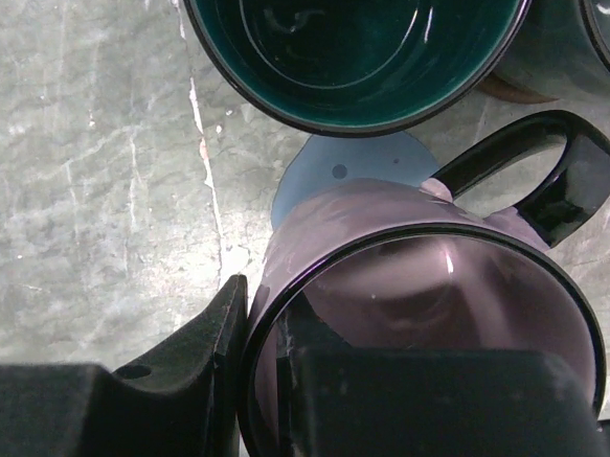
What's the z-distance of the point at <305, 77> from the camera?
7.7 in.
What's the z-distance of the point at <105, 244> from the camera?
8.8 in.
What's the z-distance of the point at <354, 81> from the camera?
7.6 in.
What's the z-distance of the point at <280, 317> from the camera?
4.1 in.
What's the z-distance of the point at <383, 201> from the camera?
5.2 in.
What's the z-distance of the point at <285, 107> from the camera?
4.8 in.
